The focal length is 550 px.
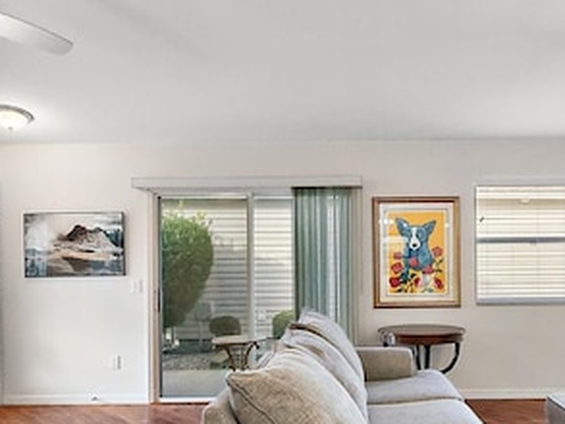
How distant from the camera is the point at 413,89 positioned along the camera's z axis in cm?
409

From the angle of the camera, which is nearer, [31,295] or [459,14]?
[459,14]

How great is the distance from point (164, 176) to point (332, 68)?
2.00 m

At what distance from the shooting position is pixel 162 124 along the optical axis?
4881 mm

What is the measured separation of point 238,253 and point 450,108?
223 centimetres

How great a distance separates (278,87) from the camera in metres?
4.22

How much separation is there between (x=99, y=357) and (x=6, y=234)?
1.38m

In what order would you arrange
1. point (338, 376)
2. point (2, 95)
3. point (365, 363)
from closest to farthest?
point (338, 376) < point (365, 363) < point (2, 95)

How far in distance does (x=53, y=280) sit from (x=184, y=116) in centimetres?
193

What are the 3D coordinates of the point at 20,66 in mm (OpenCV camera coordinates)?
(-1721, -951, 4139)

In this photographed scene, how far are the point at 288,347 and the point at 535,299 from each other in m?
3.04

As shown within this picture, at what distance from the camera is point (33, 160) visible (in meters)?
5.37

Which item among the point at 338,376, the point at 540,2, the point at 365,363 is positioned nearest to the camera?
the point at 338,376

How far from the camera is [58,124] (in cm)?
493

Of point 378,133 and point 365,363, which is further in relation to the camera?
point 378,133

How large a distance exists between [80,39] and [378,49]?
187cm

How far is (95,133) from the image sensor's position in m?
5.10

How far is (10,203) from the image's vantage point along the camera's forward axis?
5353 millimetres

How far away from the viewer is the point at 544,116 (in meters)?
4.35

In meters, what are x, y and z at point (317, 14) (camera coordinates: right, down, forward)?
(0.23, -1.14, 3.35)

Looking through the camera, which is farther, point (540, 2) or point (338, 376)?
point (540, 2)

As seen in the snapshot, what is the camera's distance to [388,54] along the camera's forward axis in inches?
146

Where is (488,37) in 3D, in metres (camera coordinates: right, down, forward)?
(1.31, -1.08, 3.41)
